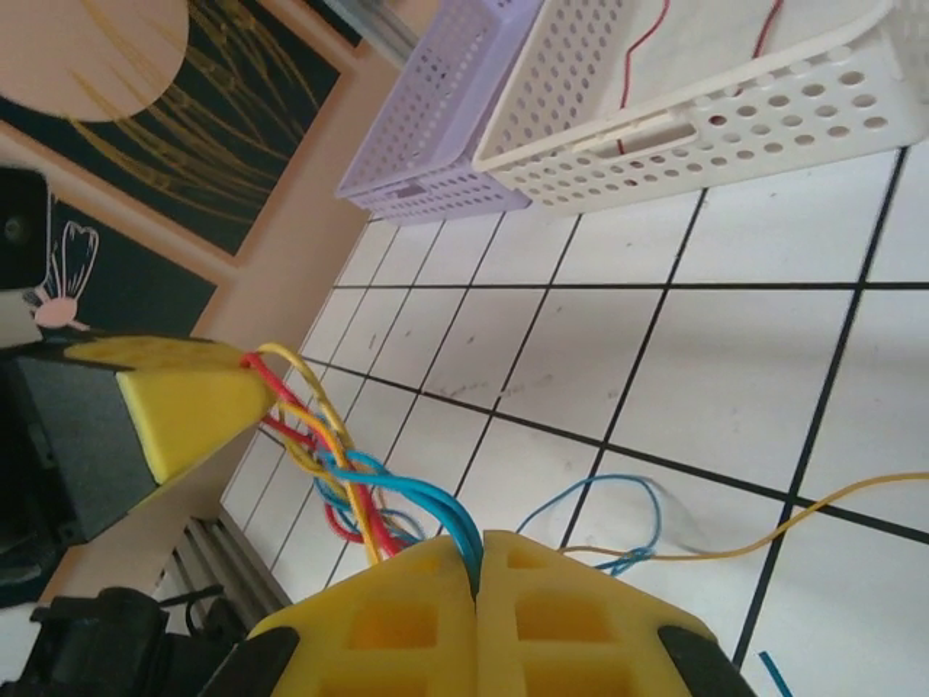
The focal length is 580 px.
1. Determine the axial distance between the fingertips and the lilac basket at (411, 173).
About 43.6 cm, forward only.
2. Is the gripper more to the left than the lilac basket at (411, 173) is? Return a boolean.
False
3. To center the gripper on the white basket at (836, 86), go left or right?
Right, that's it.
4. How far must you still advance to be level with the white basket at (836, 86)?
20.1 cm along the approach axis.
